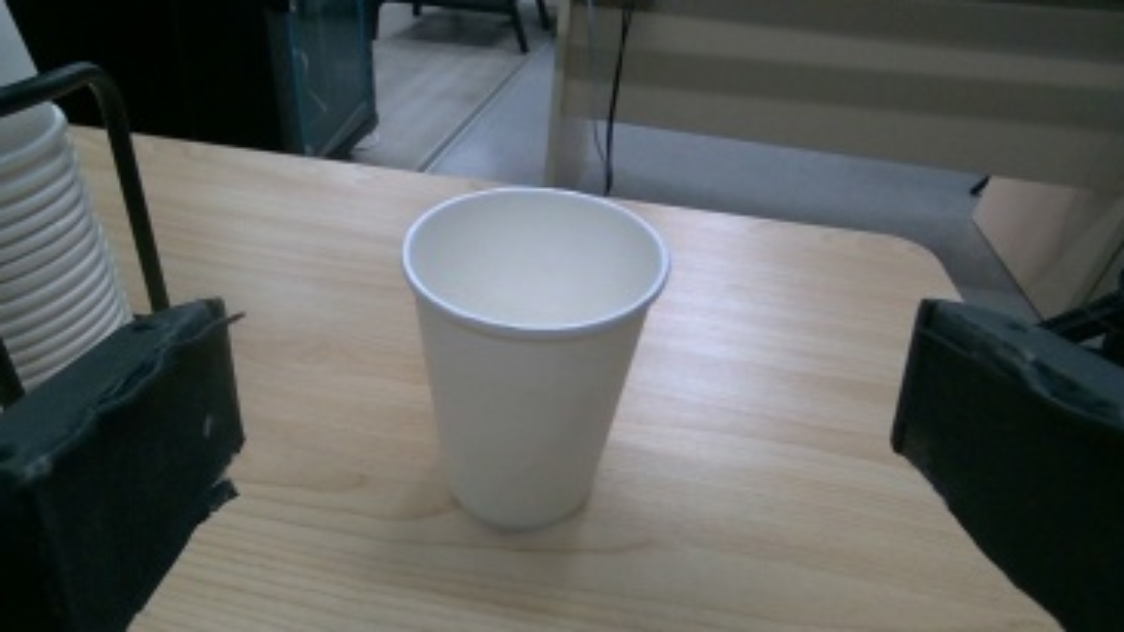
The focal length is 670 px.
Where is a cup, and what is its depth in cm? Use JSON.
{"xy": [534, 362], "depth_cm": 16.5}
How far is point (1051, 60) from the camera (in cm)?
123.4
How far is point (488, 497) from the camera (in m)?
0.21
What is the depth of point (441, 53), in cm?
310.8
